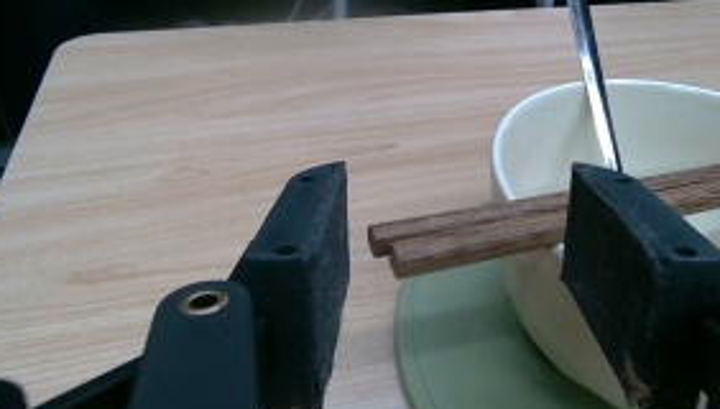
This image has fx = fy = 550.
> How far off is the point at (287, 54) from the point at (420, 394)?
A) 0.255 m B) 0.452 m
A
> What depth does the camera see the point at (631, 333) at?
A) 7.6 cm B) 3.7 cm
A
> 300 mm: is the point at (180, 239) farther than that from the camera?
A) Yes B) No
B
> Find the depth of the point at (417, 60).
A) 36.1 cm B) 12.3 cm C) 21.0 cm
A
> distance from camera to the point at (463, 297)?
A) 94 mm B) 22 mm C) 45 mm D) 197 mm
D
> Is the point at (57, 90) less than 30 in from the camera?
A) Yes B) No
A
